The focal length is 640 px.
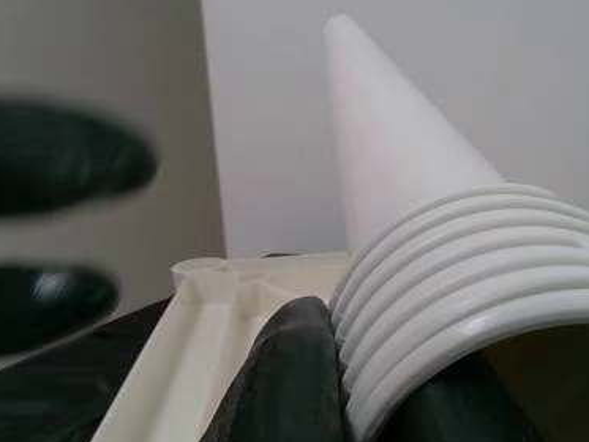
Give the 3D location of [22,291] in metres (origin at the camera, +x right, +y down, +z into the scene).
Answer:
(-0.062, 0.016, 0.145)

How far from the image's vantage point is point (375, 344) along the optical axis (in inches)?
2.70

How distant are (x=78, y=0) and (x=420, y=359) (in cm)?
92.3

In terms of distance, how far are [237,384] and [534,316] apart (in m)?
0.032

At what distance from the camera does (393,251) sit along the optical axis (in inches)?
3.12

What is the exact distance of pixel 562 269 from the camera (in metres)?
0.065

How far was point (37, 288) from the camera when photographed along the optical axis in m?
0.146

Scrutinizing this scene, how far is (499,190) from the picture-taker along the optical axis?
8.3 centimetres

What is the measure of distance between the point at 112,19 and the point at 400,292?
0.883m

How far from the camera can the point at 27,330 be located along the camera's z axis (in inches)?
5.69

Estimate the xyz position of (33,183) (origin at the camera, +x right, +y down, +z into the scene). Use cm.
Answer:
(-4.6, -0.6, 11.3)

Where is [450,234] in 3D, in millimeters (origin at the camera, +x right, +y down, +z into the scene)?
(18, 2, 75)

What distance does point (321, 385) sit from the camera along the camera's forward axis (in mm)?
63

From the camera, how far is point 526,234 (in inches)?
2.82

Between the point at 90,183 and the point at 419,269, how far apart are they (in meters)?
0.071

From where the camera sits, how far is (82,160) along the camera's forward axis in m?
0.119

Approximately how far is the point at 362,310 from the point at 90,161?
0.221 feet
